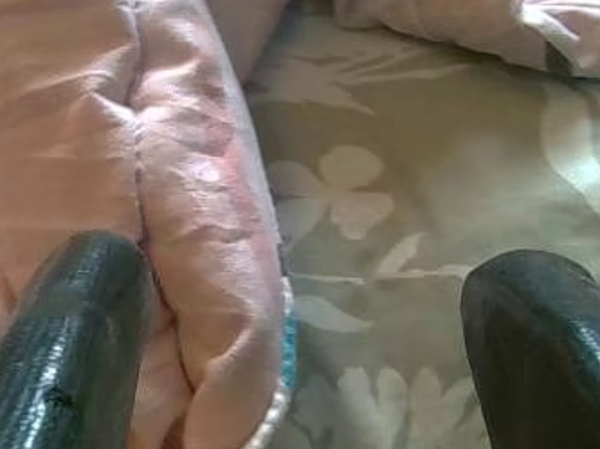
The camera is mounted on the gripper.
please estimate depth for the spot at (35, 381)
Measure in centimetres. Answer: 6.3cm
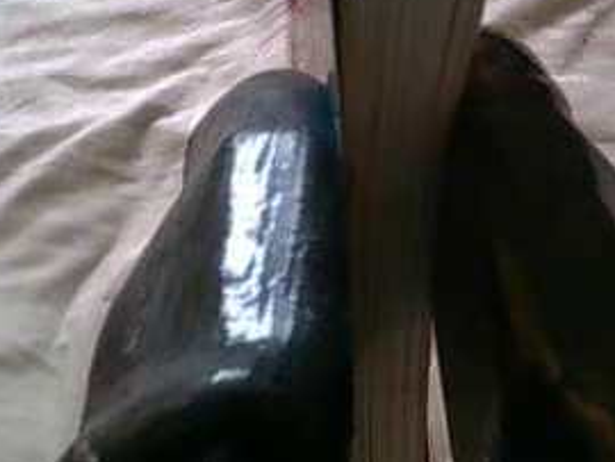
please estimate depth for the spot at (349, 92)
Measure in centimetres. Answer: 7.1cm
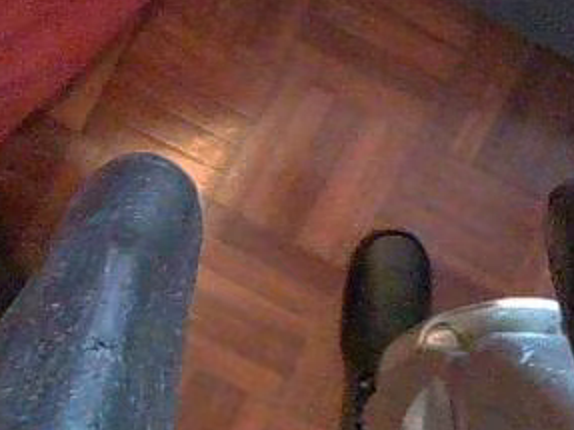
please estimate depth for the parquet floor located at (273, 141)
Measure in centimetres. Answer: 64.6cm
